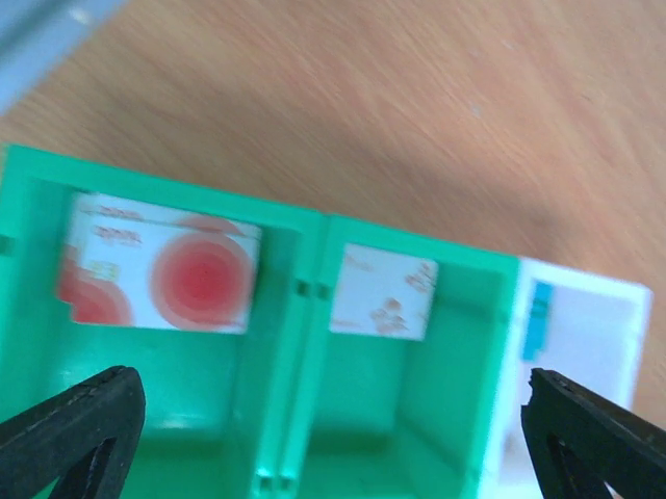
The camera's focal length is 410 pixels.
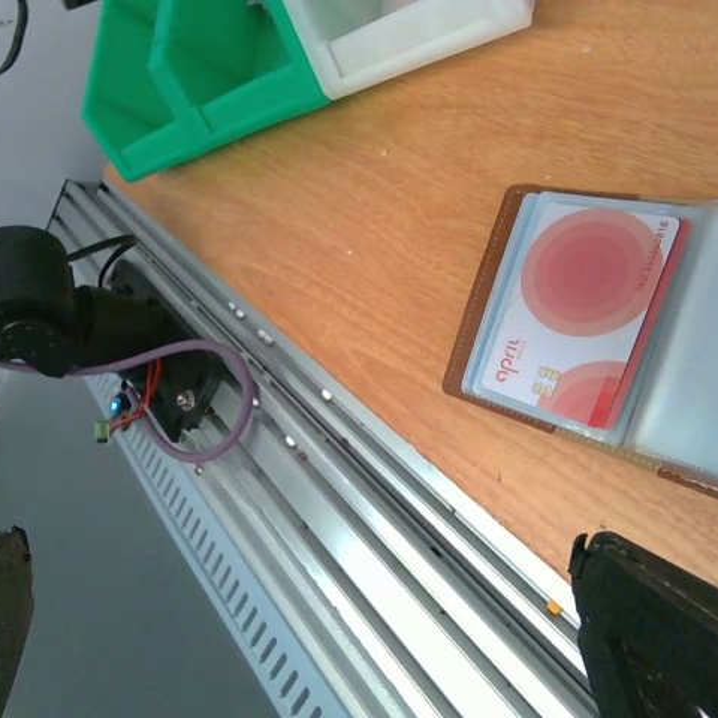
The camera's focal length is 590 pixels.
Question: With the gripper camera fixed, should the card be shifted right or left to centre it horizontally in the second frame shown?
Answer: left

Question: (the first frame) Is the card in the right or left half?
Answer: left

